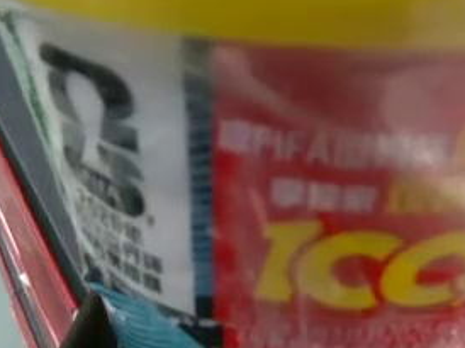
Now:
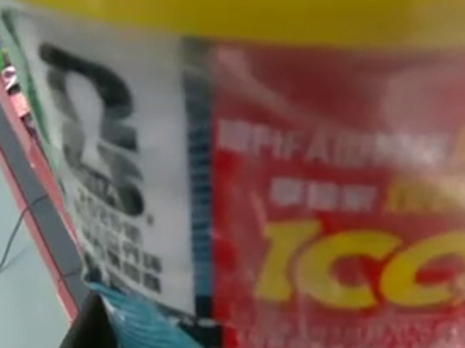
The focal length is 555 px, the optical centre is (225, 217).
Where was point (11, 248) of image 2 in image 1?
out of view
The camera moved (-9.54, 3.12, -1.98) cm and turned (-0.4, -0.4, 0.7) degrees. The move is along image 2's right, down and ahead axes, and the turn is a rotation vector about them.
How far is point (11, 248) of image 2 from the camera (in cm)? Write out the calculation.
Match in image 1: out of view, so can't triangulate
Estimated depth ~ 164.8 cm
